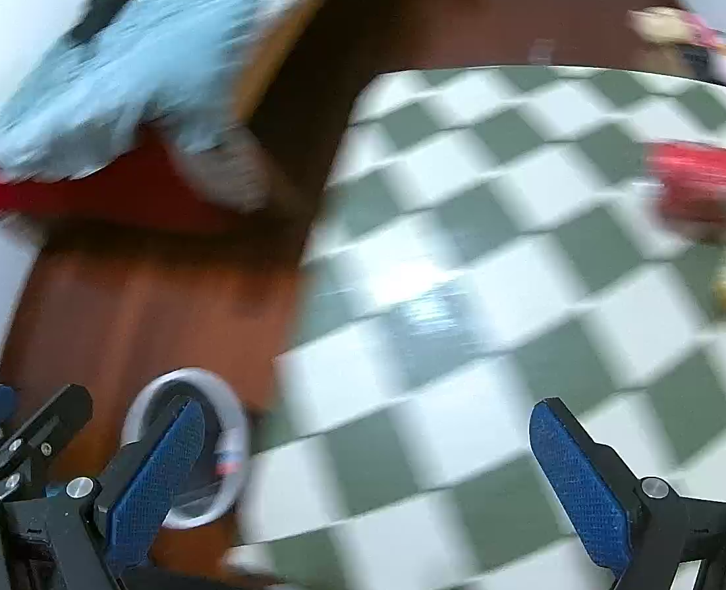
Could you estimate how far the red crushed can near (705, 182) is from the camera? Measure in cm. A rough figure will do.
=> Around 23 centimetres.
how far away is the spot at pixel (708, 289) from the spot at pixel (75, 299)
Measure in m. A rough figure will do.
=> They're about 1.75 metres apart.
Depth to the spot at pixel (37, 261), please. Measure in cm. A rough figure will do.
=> Roughly 154 centimetres from the viewpoint.
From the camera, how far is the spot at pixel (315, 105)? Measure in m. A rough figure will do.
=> The spot at pixel (315, 105) sits about 1.21 metres away.
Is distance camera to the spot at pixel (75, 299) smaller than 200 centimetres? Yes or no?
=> Yes.
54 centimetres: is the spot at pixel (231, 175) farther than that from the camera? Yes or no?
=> Yes.
